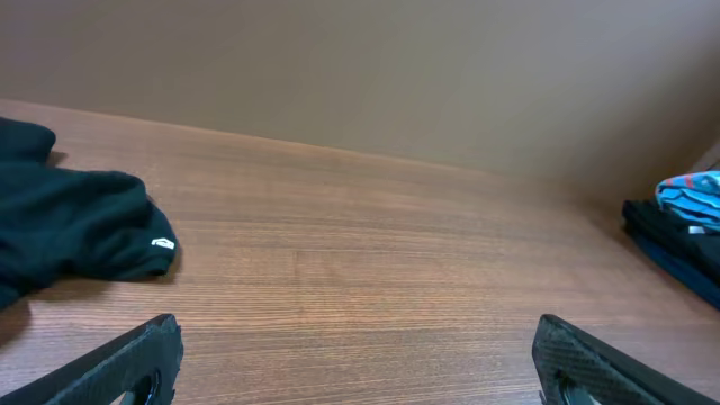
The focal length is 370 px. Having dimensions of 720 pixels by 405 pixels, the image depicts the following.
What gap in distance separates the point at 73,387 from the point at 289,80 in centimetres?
54.9

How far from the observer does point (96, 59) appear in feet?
1.598

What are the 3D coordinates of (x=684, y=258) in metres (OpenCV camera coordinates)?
(0.498, 0.084, 0.556)

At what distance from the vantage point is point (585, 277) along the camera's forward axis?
1.603 feet

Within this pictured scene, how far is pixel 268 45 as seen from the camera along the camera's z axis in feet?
1.724

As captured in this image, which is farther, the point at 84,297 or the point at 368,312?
the point at 368,312

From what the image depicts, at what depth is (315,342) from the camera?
28.9 centimetres

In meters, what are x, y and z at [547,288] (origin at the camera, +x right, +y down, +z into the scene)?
(0.227, 0.104, 0.443)

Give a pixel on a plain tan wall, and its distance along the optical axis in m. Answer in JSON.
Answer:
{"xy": [394, 68], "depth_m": 0.583}

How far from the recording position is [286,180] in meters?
0.493

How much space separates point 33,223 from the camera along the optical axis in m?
0.271

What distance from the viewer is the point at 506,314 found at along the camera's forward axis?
1.252 ft

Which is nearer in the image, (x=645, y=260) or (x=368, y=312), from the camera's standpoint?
(x=368, y=312)

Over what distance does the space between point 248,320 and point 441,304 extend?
18.8 cm

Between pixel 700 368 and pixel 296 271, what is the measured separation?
0.447 metres

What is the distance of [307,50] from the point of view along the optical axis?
54.0 cm

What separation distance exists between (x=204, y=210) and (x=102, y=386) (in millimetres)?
347

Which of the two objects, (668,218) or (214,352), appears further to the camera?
(668,218)
